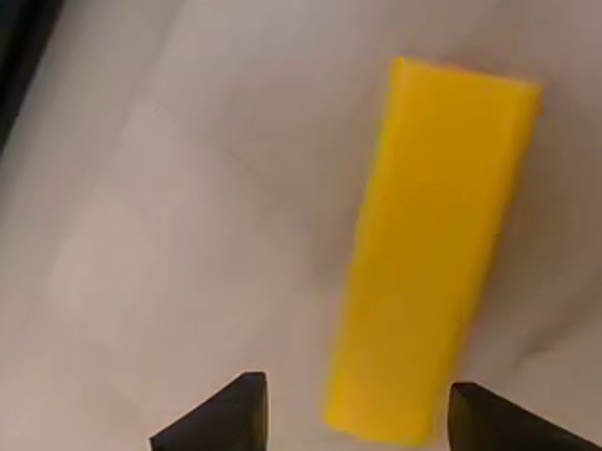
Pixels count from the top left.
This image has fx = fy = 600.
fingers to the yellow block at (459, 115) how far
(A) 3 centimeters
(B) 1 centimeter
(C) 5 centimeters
(C) 5 centimeters
